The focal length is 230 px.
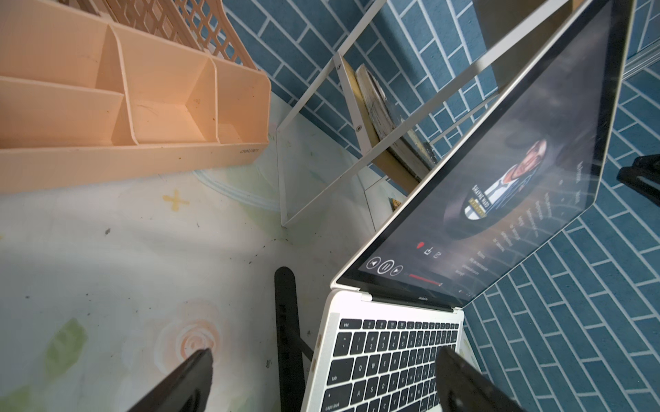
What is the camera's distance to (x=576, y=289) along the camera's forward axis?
60.7 centimetres

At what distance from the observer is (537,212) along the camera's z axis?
22.8 cm

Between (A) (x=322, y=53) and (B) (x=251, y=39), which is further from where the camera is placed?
(A) (x=322, y=53)

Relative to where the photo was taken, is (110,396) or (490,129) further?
(110,396)

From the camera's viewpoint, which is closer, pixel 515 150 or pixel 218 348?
pixel 515 150

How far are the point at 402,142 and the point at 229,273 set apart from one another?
0.245m

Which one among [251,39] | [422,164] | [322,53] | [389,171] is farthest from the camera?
[322,53]

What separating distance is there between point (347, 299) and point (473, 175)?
113 mm

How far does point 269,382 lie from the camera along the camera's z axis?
227 millimetres

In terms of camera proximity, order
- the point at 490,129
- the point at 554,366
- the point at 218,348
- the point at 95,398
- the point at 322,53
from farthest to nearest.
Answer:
the point at 554,366
the point at 322,53
the point at 218,348
the point at 95,398
the point at 490,129

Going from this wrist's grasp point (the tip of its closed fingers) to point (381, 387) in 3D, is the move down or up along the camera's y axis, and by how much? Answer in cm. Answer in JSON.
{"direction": "down", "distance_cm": 8.6}

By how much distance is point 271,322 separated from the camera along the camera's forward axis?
0.257 meters

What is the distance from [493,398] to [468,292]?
296mm

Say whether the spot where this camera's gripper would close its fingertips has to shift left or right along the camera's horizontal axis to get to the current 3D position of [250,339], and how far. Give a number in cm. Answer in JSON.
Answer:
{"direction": "left", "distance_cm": 7.3}

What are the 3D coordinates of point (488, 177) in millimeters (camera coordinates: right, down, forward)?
(111, -26, 154)

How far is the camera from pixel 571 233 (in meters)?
0.631

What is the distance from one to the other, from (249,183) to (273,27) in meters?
0.306

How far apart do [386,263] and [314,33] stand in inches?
18.35

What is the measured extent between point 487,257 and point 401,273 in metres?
0.135

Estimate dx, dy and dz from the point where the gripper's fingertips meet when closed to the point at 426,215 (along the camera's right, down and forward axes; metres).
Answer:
(0.068, -0.052, 0.057)

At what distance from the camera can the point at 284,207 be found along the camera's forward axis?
0.355 m

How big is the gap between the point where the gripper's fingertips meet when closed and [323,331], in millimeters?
60

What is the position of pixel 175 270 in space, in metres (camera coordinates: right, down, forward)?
(-0.136, 0.044, 0.212)

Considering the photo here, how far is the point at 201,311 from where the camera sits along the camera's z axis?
0.695ft

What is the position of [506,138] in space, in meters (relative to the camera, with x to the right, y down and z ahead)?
(0.109, -0.044, 0.137)

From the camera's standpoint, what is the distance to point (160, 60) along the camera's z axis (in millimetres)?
194

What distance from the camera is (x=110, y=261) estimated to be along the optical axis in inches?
7.18
